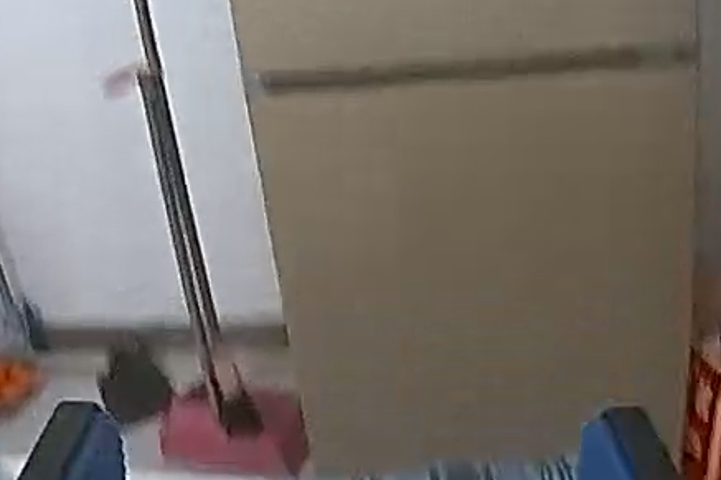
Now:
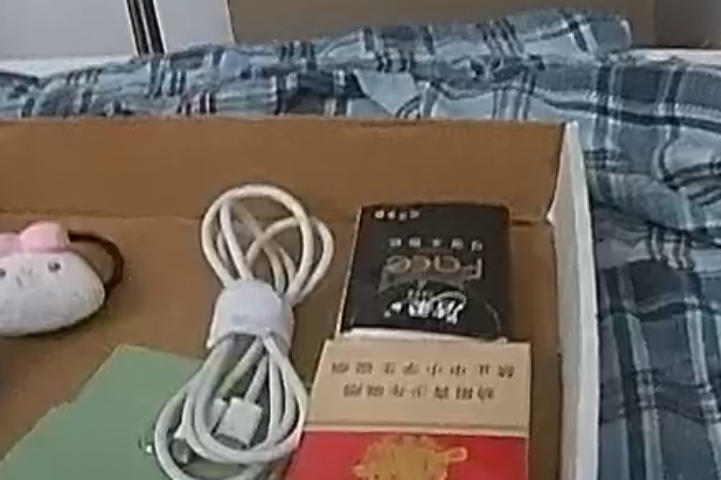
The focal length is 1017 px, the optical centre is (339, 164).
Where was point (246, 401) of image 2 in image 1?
out of view
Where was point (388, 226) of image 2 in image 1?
out of view
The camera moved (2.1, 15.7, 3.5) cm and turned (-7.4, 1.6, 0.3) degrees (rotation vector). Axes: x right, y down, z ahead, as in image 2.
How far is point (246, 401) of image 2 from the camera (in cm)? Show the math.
Same point in image 1: out of view, so can't triangulate
Estimated depth ≈ 27.1 cm
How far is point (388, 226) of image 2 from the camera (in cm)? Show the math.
Same point in image 1: out of view, so can't triangulate
Estimated depth ≈ 31.3 cm
